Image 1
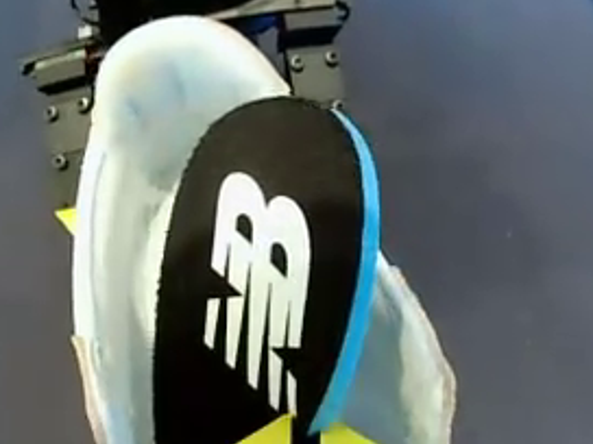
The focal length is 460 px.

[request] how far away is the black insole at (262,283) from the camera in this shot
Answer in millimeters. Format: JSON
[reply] {"estimate_mm": 108}
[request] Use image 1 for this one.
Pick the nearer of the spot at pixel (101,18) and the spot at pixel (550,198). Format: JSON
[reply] {"estimate": "spot at pixel (101,18)"}
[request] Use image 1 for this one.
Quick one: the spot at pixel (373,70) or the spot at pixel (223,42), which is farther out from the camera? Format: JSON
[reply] {"estimate": "spot at pixel (373,70)"}
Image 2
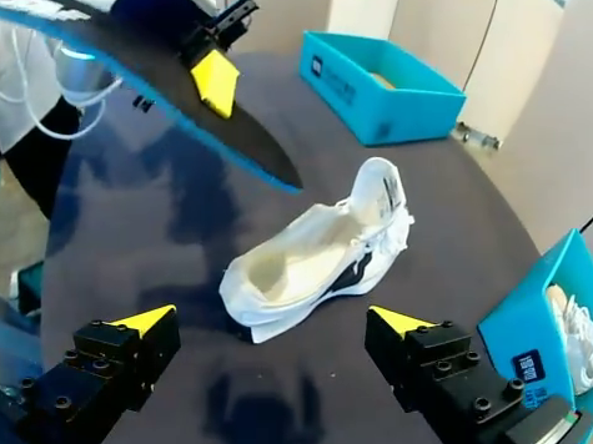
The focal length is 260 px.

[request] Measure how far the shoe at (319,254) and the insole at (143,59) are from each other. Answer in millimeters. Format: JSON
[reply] {"estimate_mm": 275}
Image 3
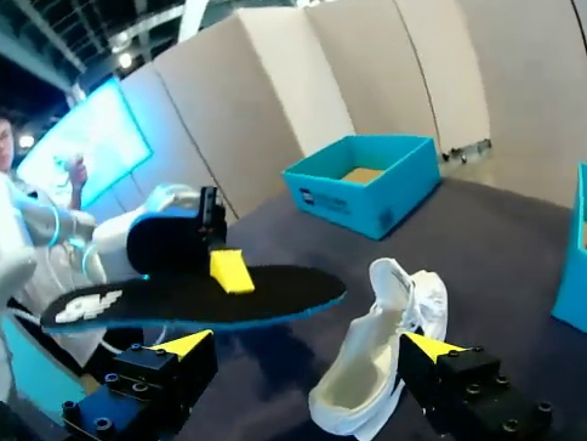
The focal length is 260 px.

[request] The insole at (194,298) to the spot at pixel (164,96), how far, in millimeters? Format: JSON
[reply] {"estimate_mm": 1967}
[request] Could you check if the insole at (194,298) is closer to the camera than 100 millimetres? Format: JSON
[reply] {"estimate": false}
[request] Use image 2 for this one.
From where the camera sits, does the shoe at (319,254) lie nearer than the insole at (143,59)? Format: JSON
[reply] {"estimate": false}
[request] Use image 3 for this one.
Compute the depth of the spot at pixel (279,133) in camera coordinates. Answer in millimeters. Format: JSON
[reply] {"estimate_mm": 1756}
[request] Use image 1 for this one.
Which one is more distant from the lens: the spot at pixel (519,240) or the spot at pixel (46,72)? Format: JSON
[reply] {"estimate": "spot at pixel (519,240)"}
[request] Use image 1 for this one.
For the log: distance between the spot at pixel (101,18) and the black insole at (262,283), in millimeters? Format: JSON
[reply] {"estimate_mm": 133}
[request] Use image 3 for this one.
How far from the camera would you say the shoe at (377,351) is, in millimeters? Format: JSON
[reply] {"estimate_mm": 291}
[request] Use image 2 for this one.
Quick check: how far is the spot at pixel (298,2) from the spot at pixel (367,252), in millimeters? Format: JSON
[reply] {"estimate_mm": 1710}
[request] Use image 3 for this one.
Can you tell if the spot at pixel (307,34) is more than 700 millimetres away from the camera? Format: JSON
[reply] {"estimate": true}
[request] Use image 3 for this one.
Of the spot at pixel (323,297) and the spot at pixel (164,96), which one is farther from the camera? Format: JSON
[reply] {"estimate": "spot at pixel (164,96)"}
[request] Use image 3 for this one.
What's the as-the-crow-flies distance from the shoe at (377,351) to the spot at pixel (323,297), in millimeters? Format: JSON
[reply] {"estimate_mm": 180}
